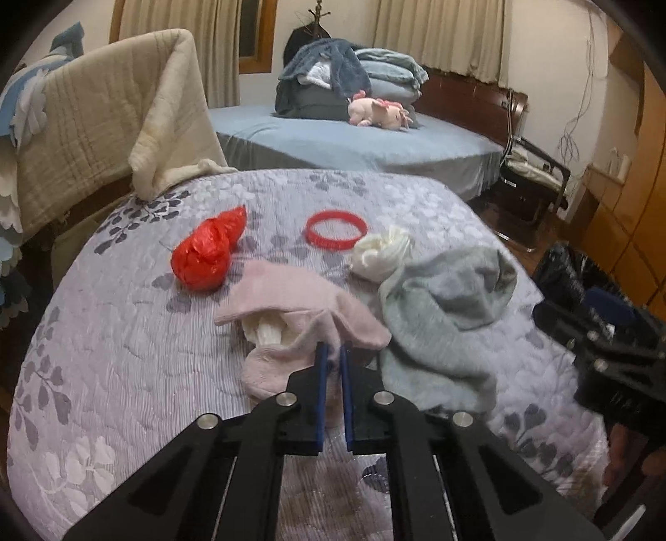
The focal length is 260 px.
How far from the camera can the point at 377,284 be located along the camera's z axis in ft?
0.71

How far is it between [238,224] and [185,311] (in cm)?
8.9

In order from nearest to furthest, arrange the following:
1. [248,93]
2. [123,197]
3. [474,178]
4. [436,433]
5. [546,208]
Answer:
1. [436,433]
2. [123,197]
3. [474,178]
4. [546,208]
5. [248,93]

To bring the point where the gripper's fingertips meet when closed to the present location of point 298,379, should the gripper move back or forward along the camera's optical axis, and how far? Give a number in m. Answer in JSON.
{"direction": "back", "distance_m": 0.040}

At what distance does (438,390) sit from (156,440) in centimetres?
17.8

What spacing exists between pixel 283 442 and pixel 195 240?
0.16 meters

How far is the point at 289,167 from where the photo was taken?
27.94 inches

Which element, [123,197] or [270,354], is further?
[123,197]

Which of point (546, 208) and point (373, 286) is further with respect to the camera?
point (546, 208)

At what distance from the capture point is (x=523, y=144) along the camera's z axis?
0.95 metres

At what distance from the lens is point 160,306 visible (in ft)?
0.57

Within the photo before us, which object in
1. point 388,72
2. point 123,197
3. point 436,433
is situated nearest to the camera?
point 436,433

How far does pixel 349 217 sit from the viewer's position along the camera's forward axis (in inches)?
11.12

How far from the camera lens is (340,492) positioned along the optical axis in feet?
0.33

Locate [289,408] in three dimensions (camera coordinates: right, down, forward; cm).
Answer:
(-1.4, 3.9, 7.2)

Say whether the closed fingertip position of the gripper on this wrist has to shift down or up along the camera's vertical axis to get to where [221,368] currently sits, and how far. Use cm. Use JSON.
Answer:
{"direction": "down", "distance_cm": 2.0}

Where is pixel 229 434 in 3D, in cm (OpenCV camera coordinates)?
(-3.2, 4.6, 6.3)

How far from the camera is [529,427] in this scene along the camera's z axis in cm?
12.2

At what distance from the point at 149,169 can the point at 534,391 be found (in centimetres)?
49.3

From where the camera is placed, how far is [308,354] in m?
0.12

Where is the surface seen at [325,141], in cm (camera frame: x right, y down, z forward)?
(-2.5, -42.6, 68.2)

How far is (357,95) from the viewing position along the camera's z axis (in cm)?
100.5

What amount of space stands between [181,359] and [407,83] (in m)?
1.52

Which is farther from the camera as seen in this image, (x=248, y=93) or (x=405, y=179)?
(x=248, y=93)

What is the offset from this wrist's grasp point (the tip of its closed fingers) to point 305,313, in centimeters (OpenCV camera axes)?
(-1.4, -1.9, 0.2)

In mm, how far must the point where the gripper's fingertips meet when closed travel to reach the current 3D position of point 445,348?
77

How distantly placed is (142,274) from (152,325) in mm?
70
